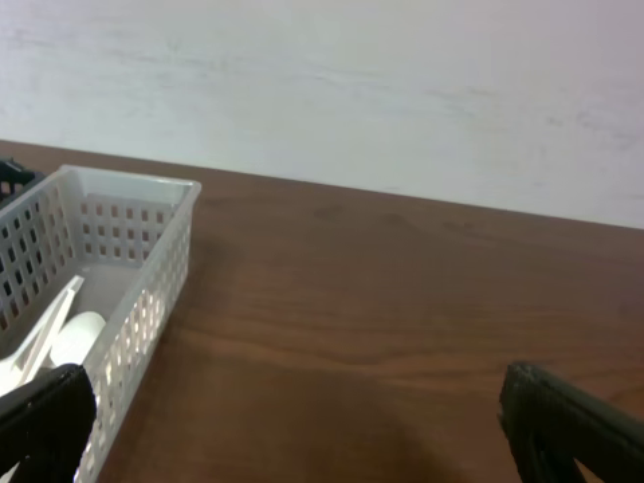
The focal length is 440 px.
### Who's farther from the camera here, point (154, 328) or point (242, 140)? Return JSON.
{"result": "point (242, 140)"}

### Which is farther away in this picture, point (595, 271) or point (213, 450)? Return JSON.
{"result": "point (595, 271)"}

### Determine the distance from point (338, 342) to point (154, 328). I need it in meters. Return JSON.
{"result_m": 0.144}

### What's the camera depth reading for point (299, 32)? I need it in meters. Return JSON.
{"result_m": 0.511}

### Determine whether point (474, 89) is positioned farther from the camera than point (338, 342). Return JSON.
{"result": true}

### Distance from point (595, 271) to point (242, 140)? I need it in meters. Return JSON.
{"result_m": 0.457}

